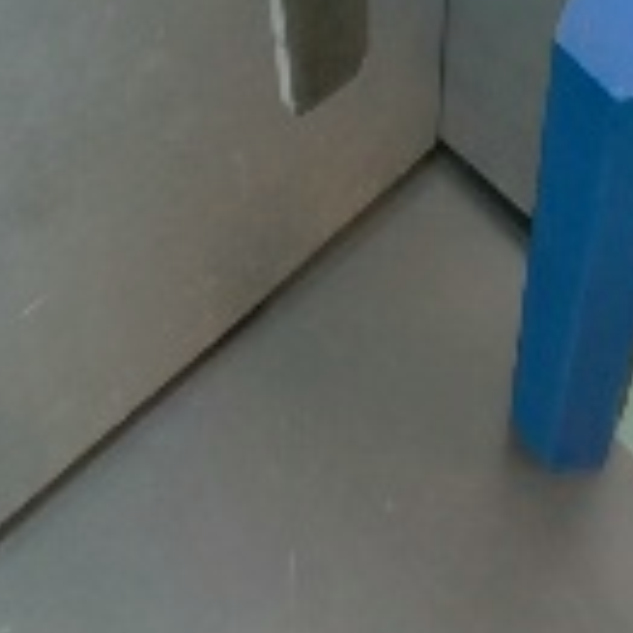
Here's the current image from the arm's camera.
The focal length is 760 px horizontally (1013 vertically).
The distance between the lens and point 524,388 is 30.7 cm.
From where the picture was taken, point 393,509 is about 31.5 cm away.
Point 422,330 is at a depth of 35.9 cm.
Looking at point 388,229 and point 7,321, what sits nearer the lens is point 7,321.
Point 147,302 lies at roughly 34.8 cm from the camera.
From the viewpoint of this photo, point 562,379 is 27.7 cm away.
Going straight from point 422,330 to point 388,229 covers 5.4 cm.
A straight line from point 562,379 to point 147,302 would be 18.3 cm long.
